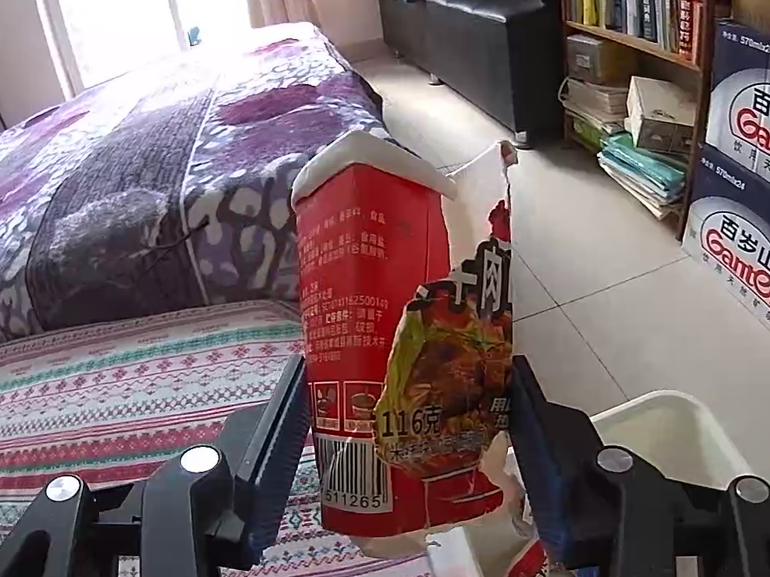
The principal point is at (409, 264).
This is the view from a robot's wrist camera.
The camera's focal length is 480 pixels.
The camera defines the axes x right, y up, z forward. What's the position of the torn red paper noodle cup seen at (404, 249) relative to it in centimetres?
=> (-0.1, 0.0, 10.0)
